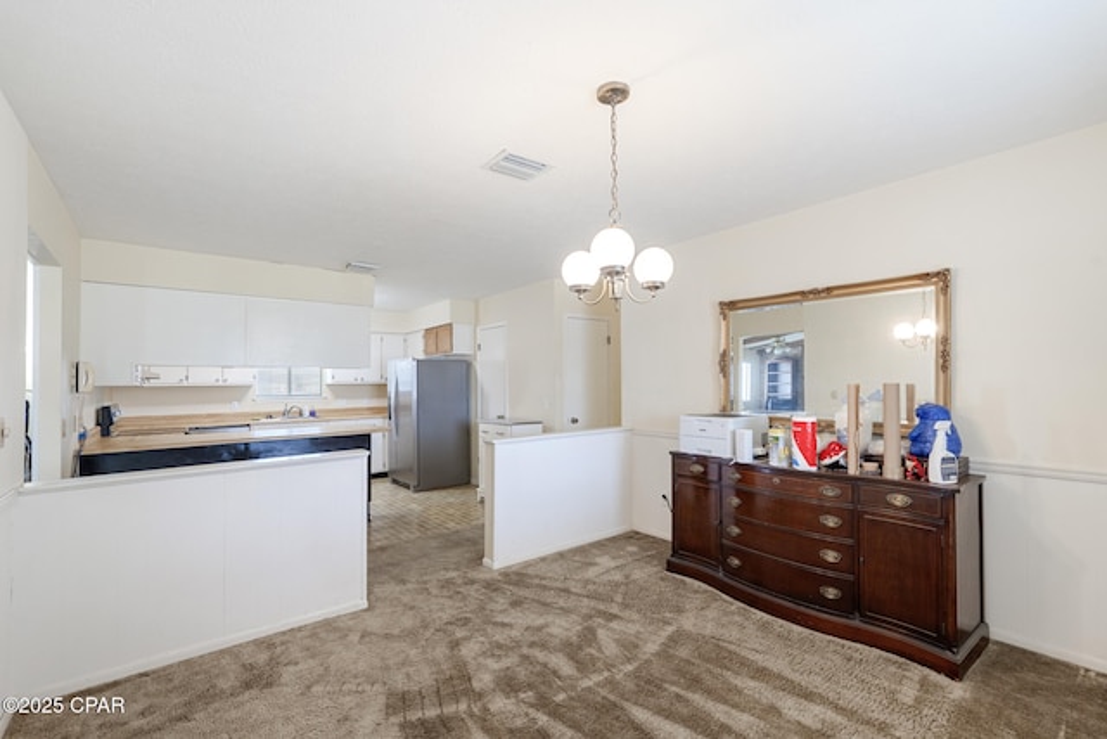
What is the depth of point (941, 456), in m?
2.439
